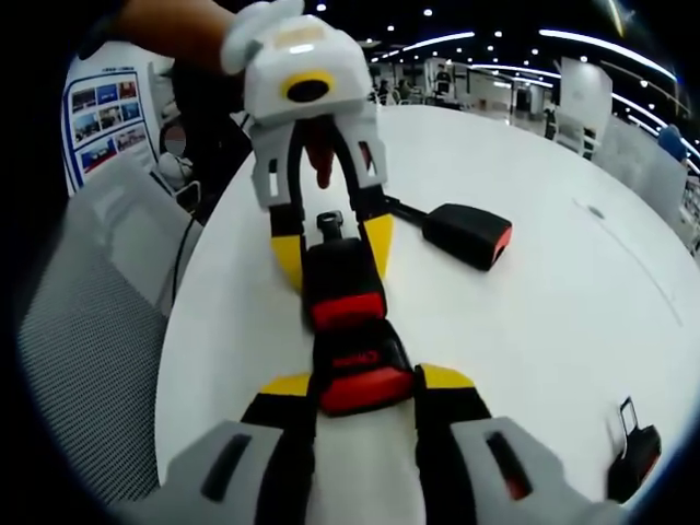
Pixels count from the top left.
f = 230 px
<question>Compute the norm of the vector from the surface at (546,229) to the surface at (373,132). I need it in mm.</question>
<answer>220 mm</answer>
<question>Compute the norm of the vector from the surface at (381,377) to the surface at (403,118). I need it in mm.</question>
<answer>971 mm</answer>
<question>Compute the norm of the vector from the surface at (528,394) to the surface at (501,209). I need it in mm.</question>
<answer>214 mm</answer>
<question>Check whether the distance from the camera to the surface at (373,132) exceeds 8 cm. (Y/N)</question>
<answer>Y</answer>
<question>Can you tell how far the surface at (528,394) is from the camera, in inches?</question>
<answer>3.7 in</answer>
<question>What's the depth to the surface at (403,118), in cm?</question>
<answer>78.9 cm</answer>
